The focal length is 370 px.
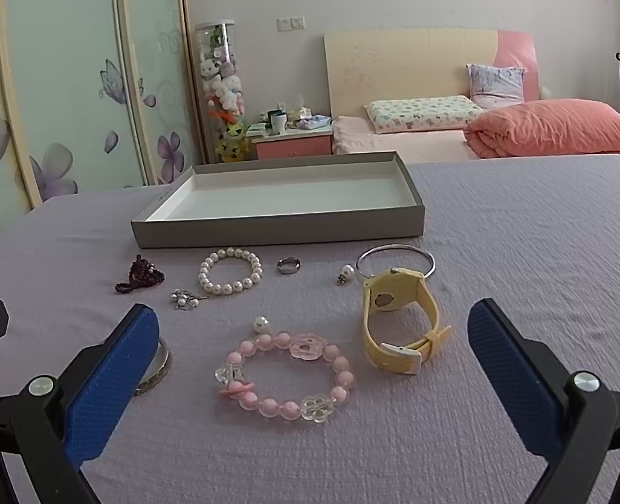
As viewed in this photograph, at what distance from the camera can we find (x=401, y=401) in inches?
8.30

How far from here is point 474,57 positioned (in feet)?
6.642

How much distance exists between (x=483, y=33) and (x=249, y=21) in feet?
5.082

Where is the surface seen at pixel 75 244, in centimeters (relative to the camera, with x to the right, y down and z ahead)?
(-31.9, 0.0, 43.8)

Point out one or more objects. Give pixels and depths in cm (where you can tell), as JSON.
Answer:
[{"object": "ring", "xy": [289, 265]}, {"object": "pink bead bracelet", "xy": [285, 377]}, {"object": "yellow watch", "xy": [400, 326], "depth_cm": 27.0}, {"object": "pearl bracelet", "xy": [231, 272]}, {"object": "dark bead strand", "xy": [140, 275]}, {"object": "grey tray", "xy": [279, 223], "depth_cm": 37.6}]

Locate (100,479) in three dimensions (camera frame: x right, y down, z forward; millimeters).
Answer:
(-122, 141, 166)

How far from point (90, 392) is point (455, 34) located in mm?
2561

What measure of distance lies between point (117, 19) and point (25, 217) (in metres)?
1.218

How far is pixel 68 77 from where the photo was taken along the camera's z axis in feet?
3.289

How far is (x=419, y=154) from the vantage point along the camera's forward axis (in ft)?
5.104

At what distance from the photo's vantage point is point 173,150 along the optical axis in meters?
1.908

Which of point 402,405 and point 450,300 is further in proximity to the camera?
point 450,300

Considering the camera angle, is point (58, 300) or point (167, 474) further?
point (58, 300)

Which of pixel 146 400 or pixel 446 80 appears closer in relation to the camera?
pixel 146 400

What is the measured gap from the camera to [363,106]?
2.197 meters

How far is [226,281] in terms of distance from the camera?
34.2cm

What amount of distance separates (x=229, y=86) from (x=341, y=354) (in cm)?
214.3

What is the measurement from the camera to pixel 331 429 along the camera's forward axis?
0.658 ft
